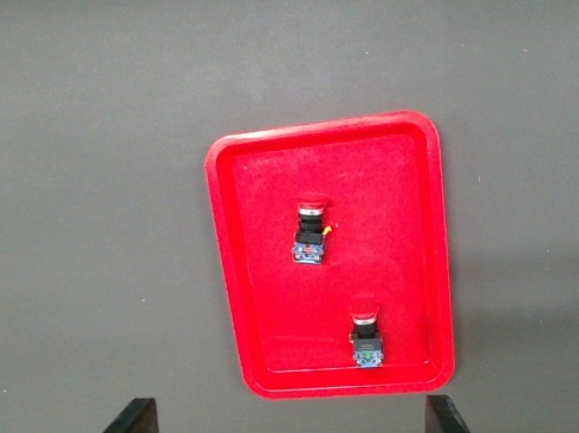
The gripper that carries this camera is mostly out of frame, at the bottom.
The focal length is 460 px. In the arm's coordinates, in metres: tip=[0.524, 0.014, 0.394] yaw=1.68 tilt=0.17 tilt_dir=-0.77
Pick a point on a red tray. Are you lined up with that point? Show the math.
Red tray: pixel (375, 166)
Where the gripper would land: (358, 240)
Offset right in the image ≈ 0.020 m
Offset up in the image ≈ 0.086 m
Image right, in the arm's axes = (cos(yaw), sin(yaw)) = (cos(1.68), sin(1.68)) = (-0.109, 0.994)
Image up, in the arm's axes = (-sin(yaw), cos(yaw)) = (-0.994, -0.109)
Move = offset right · image right + offset up · image up = 0.020 · (-0.109, 0.994) + 0.086 · (-0.994, -0.109) = (-0.088, 0.011) m
Goal = tip + move = (0.524, 0.014) + (-0.088, 0.011) = (0.436, 0.025) m
Distance to move = √((-0.088)² + 0.011²) = 0.089 m
Lined up (within 0.02 m)? 0.089 ≥ 0.02, so no
